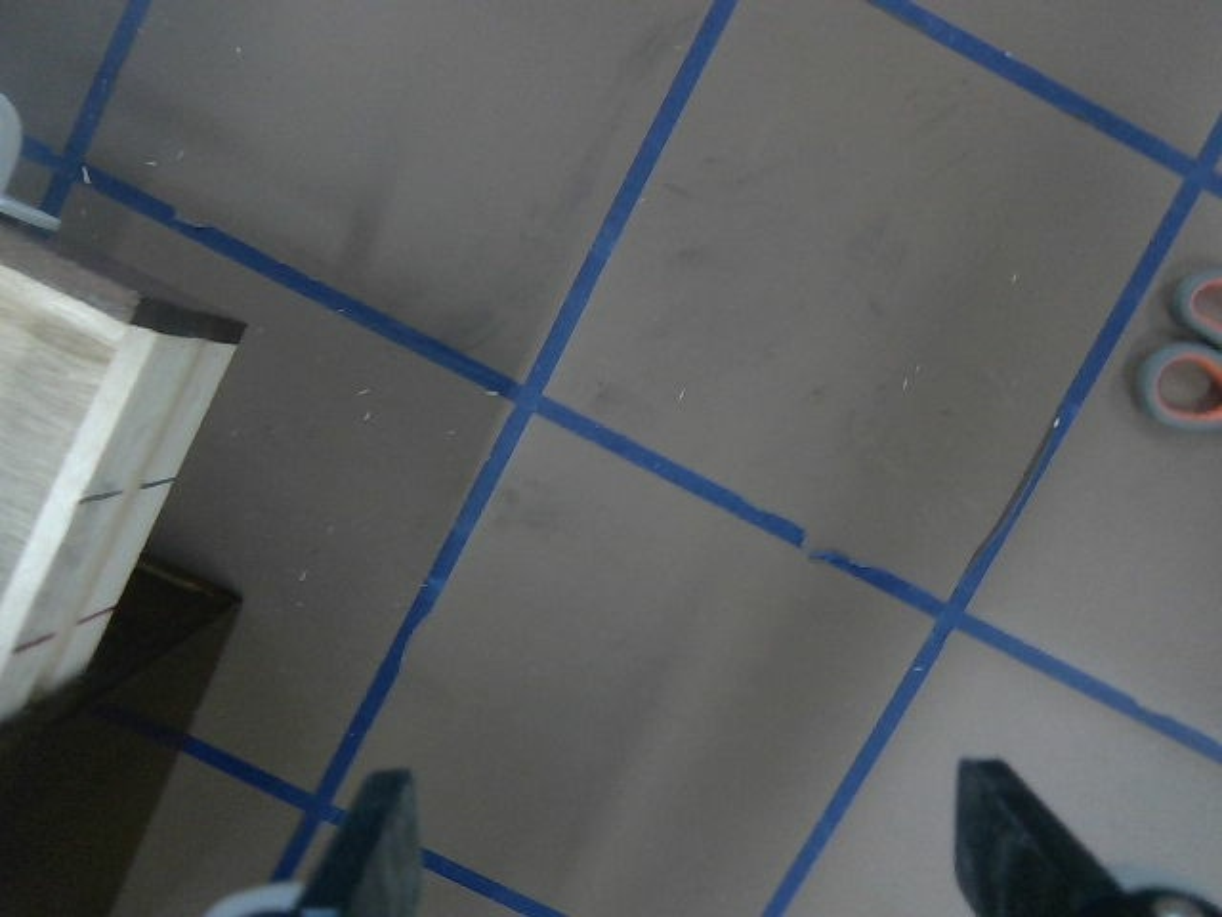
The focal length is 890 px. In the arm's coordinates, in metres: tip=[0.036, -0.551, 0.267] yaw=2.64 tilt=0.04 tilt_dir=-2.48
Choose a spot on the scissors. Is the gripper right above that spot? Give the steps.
Scissors: at (1180, 358)
Spot straight below the gripper: (635, 539)
Gap right in the picture ≈ 0.262 m
Gap up in the picture ≈ 0.084 m
Picture right, in the arm's axes = (cos(yaw), sin(yaw)) = (cos(2.64), sin(2.64)) = (-0.877, 0.481)
Picture up, in the arm's axes = (-sin(yaw), cos(yaw)) = (-0.481, -0.877)
Move = gap right * picture right + gap up * picture up = 0.262 * (-0.877, 0.481) + 0.084 * (-0.481, -0.877) = (-0.270, 0.052) m
Goal = tip + move = (0.036, -0.551) + (-0.270, 0.052) = (-0.234, -0.499) m
Distance to move = sqrt((-0.270)^2 + 0.052^2) = 0.275 m
Lined up (within 0.02 m)? 0.275 >= 0.02, so no
